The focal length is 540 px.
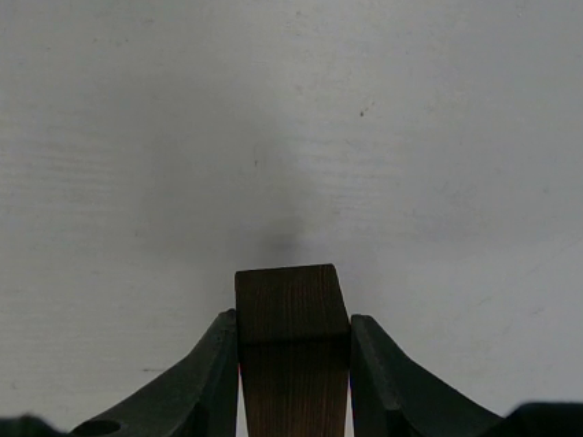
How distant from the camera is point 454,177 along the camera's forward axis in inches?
6.92

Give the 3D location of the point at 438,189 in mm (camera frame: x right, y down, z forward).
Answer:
(48, -9, 177)

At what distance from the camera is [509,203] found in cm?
18.4

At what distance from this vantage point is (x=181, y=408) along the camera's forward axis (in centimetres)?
8.3

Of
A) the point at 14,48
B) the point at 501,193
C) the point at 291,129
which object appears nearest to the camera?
the point at 14,48

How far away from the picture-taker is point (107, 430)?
0.071 meters

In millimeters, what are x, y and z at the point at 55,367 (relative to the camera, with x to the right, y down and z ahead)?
(-80, 51, 181)

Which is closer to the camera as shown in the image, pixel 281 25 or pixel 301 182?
pixel 281 25

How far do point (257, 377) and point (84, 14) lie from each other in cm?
10.2

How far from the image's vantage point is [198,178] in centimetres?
16.0

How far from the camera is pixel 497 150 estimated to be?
17.4cm

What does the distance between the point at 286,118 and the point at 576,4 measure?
91mm

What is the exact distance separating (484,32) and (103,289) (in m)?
0.139

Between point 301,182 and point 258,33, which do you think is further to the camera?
point 301,182

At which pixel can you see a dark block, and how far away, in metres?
[292, 385], 0.144 metres

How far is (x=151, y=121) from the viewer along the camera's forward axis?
0.496 feet

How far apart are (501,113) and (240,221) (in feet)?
0.289

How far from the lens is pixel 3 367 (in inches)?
7.00
